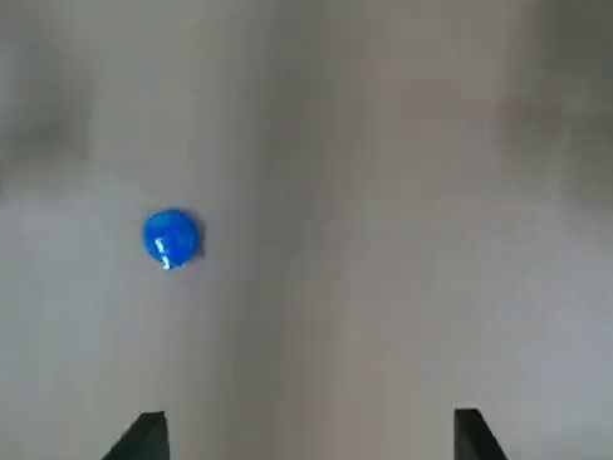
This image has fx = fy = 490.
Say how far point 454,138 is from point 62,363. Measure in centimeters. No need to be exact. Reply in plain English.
Point 62,363 lies at a distance from point 454,138 of about 55 centimeters.

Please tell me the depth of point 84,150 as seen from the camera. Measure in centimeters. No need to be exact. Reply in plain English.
In camera coordinates, point 84,150 has a depth of 60 centimeters.

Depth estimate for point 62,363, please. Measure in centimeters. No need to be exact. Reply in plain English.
The camera is separated from point 62,363 by 63 centimeters.

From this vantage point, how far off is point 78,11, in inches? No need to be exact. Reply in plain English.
The z-distance from the camera to point 78,11 is 23 inches.

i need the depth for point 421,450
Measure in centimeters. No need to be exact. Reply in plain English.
Point 421,450 sits 57 centimeters from the camera.

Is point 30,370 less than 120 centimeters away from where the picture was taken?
Yes

